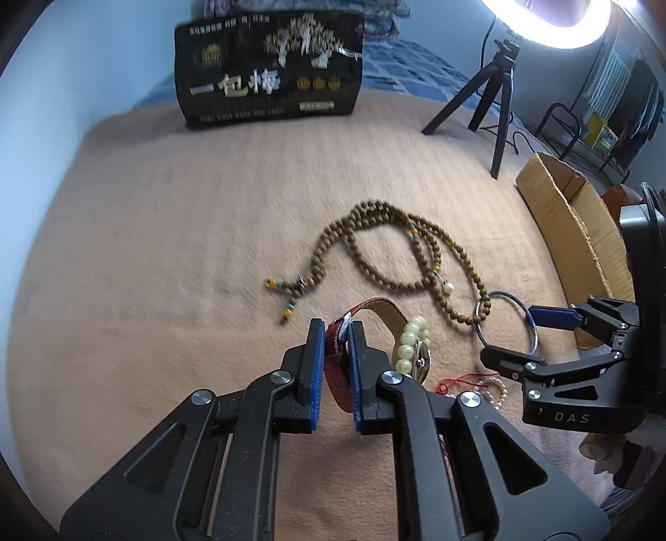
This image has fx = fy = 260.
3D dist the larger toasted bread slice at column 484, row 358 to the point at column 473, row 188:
not visible
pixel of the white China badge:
not in this picture
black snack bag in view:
yes
